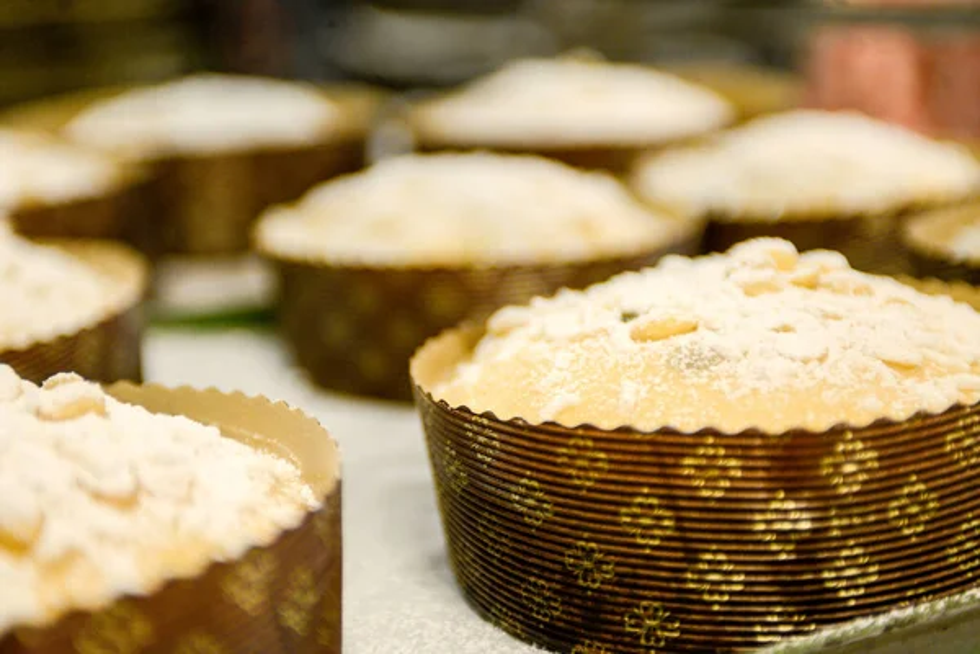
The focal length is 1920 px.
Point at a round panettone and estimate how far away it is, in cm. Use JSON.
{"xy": [445, 252], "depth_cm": 73.3}
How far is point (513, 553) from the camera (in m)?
0.558
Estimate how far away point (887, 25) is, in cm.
104.7
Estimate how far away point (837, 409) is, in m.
0.544
